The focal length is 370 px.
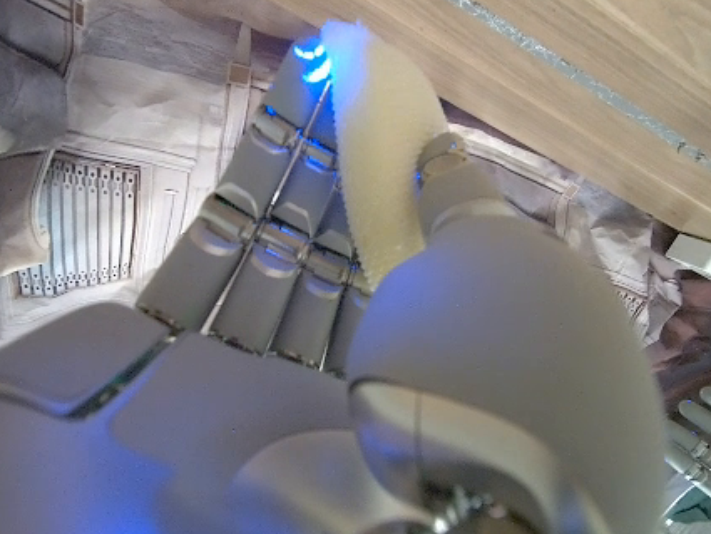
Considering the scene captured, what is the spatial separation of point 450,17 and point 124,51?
1.178 ft

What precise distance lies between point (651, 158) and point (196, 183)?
0.529 m

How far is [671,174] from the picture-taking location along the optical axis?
17.55 inches

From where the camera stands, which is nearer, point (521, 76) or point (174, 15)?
point (521, 76)

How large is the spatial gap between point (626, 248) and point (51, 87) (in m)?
0.929

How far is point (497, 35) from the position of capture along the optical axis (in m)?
0.299

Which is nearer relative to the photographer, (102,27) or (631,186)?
(102,27)

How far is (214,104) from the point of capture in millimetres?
443

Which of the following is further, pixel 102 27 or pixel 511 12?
pixel 102 27

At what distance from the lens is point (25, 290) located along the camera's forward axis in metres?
0.454

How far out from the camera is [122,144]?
0.426 m

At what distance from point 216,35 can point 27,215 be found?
30.8 cm

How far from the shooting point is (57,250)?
0.444 m

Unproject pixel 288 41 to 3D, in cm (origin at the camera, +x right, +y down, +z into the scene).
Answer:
(-8.7, -26.5, 46.8)

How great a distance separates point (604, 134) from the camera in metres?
0.414

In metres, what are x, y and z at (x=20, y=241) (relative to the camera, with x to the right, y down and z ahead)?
(-0.420, -0.029, 0.429)

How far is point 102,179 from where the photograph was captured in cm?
43.2

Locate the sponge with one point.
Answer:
[375, 146]
